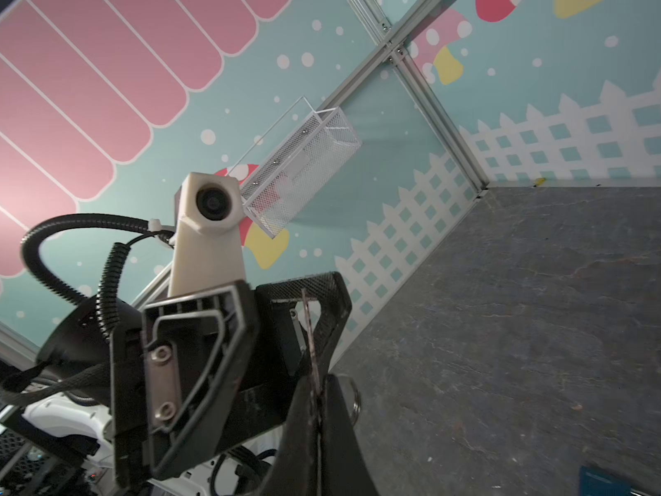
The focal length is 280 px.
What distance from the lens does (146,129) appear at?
56.2 centimetres

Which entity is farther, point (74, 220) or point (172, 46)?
point (172, 46)

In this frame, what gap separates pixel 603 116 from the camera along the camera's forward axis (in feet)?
1.506

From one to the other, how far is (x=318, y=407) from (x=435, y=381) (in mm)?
462

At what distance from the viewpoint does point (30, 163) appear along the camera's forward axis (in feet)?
1.701

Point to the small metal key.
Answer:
(310,339)

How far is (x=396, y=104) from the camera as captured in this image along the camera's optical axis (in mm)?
696

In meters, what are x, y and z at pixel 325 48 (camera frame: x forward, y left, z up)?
(0.627, 0.013, 0.434)

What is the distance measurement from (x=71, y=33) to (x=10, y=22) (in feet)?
0.310

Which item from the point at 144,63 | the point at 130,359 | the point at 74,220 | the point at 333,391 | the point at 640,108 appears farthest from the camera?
the point at 144,63

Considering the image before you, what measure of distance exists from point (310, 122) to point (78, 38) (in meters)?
0.470

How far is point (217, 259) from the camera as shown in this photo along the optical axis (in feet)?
0.536

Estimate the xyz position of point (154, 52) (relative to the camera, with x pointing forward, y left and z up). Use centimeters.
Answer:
(54.0, 36.1, 37.5)

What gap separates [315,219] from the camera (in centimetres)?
69.3

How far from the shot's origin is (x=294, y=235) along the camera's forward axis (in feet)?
2.250

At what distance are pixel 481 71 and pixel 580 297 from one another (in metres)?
0.425

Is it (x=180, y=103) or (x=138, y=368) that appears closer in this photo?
(x=138, y=368)

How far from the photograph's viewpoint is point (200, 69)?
0.568 m
